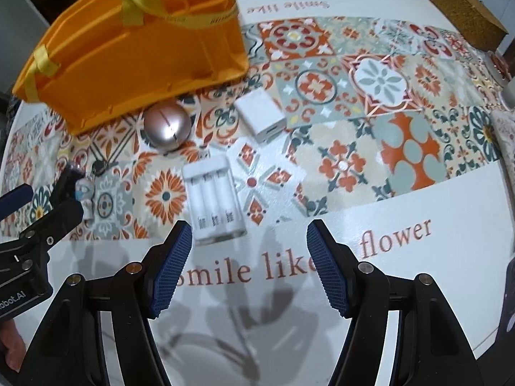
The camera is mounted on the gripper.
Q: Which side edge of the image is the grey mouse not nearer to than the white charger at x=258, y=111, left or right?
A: right
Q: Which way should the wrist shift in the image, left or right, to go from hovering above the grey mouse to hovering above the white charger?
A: right
